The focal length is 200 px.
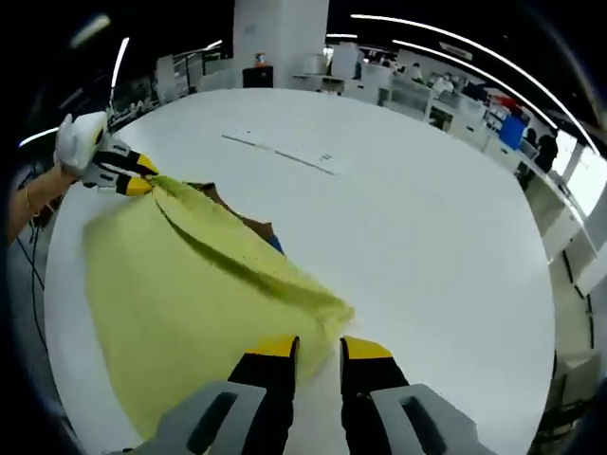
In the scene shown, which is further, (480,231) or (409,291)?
(480,231)

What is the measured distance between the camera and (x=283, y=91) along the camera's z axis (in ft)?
2.435

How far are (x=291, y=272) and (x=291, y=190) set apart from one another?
121 millimetres

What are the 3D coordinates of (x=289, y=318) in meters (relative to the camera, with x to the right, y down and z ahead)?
(-0.018, 0.053, 0.136)

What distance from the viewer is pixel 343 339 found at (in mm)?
100

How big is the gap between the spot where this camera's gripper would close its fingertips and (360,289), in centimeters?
4.8

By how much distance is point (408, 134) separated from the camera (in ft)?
1.407

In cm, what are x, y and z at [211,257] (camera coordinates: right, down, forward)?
(-9.6, 1.2, 16.8)

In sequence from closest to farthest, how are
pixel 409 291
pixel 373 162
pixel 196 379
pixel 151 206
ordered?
pixel 196 379 < pixel 409 291 < pixel 151 206 < pixel 373 162

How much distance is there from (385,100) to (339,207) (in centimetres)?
204.5

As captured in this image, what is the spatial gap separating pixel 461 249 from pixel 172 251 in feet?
1.066

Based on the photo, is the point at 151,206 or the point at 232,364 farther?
the point at 151,206

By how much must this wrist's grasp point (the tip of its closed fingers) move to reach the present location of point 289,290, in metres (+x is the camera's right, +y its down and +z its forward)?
(-0.031, -0.020, 0.023)

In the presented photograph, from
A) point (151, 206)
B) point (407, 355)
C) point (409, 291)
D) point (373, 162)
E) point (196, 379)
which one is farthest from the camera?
point (373, 162)

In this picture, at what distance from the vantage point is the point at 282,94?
0.681 meters

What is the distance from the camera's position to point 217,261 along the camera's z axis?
166 mm

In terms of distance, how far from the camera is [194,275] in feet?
0.511

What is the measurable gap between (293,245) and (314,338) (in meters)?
0.090

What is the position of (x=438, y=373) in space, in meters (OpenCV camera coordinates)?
(0.100, 0.105, 0.115)

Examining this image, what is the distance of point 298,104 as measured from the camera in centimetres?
53.8

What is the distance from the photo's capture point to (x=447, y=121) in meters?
1.450

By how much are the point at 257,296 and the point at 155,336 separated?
102 mm

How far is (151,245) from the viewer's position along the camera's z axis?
171mm

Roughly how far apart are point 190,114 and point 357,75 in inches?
77.49

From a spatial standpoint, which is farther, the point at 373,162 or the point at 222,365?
the point at 373,162

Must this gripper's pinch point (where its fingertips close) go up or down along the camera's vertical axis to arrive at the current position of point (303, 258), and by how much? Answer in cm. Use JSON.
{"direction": "up", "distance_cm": 4.2}

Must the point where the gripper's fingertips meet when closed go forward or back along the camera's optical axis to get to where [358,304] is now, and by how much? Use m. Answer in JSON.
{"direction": "forward", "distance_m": 0.028}
